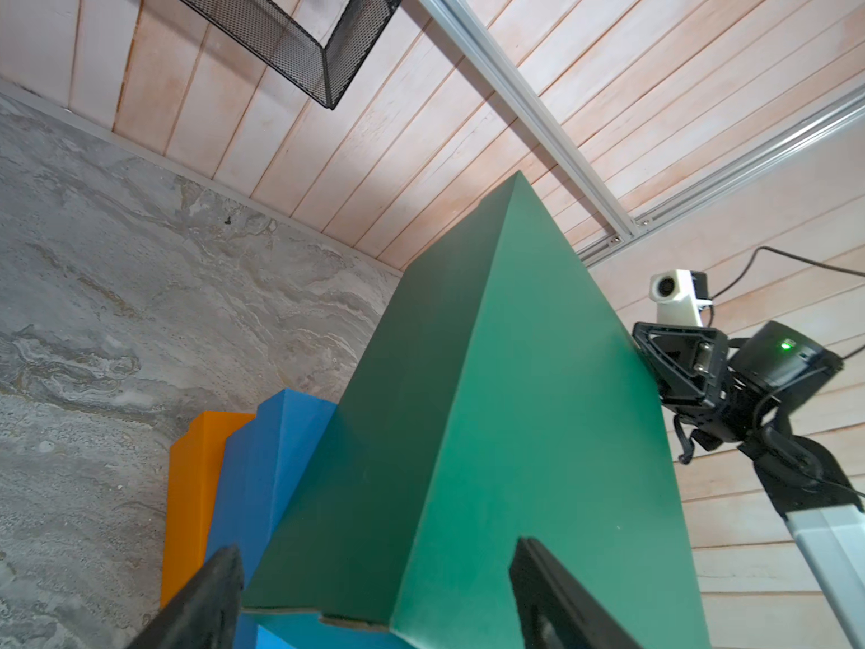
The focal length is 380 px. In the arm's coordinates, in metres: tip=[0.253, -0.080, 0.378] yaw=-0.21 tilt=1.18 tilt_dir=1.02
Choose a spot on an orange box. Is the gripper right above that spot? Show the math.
Orange box: at (195, 482)
Spot straight below the gripper: (116, 598)
Error right in the image ~ 0.016 m
Error up in the image ~ 0.075 m
Image right, in the arm's axes = (cos(yaw), sin(yaw)) = (cos(-0.21), sin(-0.21)) = (0.978, -0.208)
Image up, in the arm's axes = (-sin(yaw), cos(yaw)) = (0.208, 0.978)
Move = error right * image right + error up * image up = 0.016 * (0.978, -0.208) + 0.075 * (0.208, 0.978) = (0.031, 0.070) m
Target = tip + move = (0.253, -0.080) + (0.031, 0.070) = (0.284, -0.010) m
Distance to move = sqrt(0.031**2 + 0.070**2) = 0.077 m
Lined up (within 0.02 m)? 0.077 >= 0.02, so no
